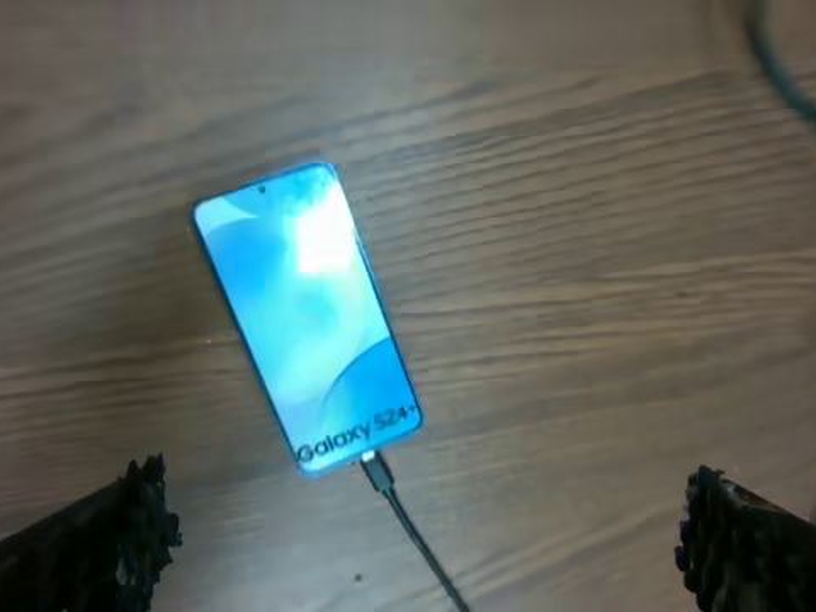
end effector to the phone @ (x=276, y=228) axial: 0.199m
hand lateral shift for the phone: left: 0.078m
